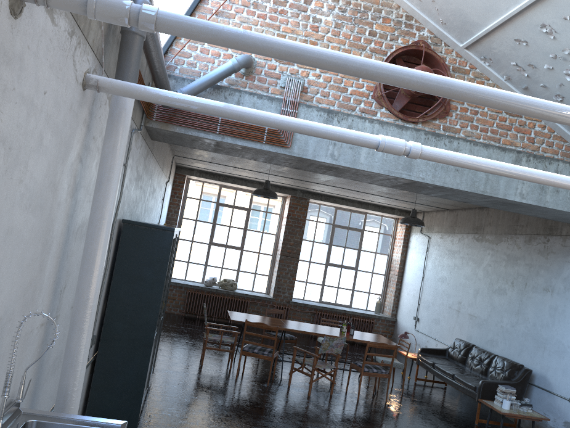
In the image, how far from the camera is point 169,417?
22.0 ft

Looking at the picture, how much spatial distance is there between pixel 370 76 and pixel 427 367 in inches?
386

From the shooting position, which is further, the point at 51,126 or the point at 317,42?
the point at 317,42

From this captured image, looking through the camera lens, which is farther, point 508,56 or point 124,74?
point 508,56

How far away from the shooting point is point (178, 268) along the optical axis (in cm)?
1542

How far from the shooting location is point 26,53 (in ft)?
7.45

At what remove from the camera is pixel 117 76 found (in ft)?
11.7

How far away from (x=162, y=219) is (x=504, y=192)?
845 cm

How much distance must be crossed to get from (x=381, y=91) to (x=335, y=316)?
9273mm

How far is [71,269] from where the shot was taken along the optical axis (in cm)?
396

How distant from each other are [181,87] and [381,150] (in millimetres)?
3656

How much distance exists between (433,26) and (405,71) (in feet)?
17.4

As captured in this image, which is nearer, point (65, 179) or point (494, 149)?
point (65, 179)

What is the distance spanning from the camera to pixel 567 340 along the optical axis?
864 cm

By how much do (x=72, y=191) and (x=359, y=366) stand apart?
6981mm

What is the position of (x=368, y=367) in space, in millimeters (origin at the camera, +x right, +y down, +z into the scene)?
(1414, 2614, 9344)

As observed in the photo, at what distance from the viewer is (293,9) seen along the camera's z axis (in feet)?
22.6

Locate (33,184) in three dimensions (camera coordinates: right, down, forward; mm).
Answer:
(-1247, -148, 2699)

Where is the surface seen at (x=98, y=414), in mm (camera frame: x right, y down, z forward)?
(-1969, 2108, 5777)

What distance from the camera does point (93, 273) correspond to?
11.4ft

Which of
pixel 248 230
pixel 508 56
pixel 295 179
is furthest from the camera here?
pixel 248 230

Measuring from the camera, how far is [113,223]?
545cm

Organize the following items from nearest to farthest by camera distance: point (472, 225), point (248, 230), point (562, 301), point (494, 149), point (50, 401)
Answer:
point (50, 401) < point (494, 149) < point (562, 301) < point (472, 225) < point (248, 230)
